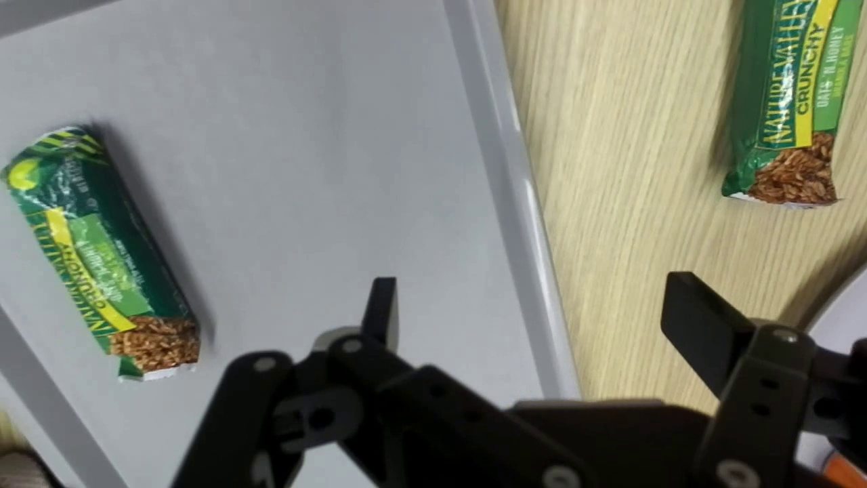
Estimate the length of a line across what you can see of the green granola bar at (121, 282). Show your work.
True span ≈ 12.5 cm
Edge pixels: (39, 138), (172, 372)
Apparent span = √((172 − 39)² + (372 − 138)²) = 269 px
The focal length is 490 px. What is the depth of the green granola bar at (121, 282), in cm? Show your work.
Depth = focal length × true span ÷ apparent span = 490 × 12.5 ÷ 269 = 22.8 cm
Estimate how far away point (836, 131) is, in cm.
22.2
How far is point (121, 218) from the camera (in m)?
0.229
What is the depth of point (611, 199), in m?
0.254
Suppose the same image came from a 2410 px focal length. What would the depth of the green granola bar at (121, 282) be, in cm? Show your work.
Depth = focal length × true span ÷ apparent span = 2410 × 12.5 ÷ 269 = 112.0 cm
